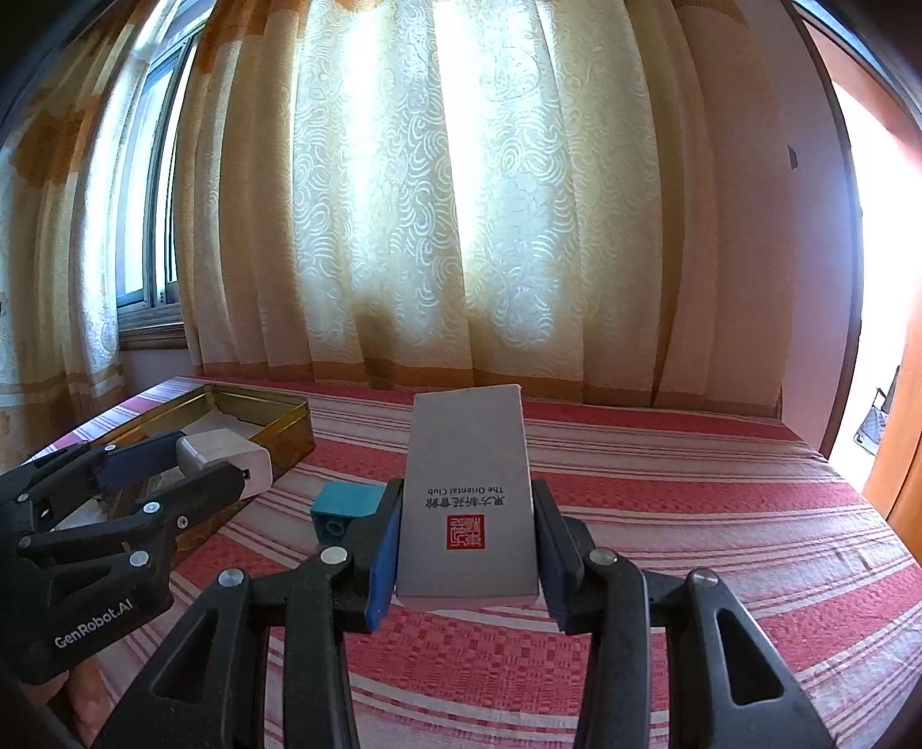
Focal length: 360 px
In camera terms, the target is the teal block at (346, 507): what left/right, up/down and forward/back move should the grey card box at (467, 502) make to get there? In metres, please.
left: 0.079, down: 0.042, forward: 0.115

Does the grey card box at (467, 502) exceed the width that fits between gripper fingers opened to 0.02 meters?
Yes

